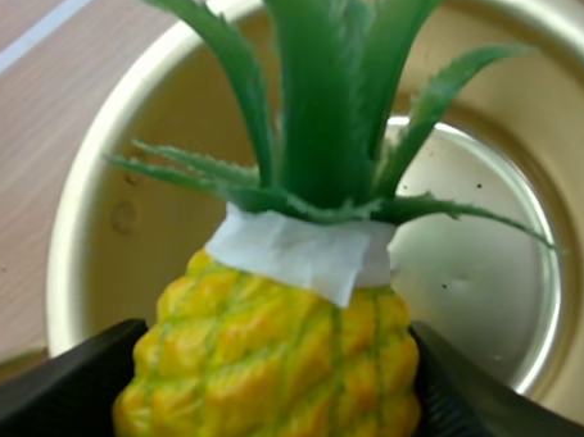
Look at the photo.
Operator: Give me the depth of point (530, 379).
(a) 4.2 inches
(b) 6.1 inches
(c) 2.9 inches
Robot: b
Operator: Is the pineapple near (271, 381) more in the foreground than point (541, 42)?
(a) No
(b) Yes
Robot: b
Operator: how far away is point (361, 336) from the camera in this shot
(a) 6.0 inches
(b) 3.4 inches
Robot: b
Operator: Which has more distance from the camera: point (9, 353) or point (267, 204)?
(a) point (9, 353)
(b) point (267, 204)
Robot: a
